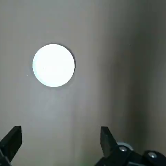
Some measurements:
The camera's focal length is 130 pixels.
> Before I do anything, I need to know how wide the plain dish at pixel column 53, row 65 is. [cm] Just the number.
18.4
> In this picture, how far from the camera is the plain dish at pixel column 53, row 65 (cm)? Just the number.
59.1
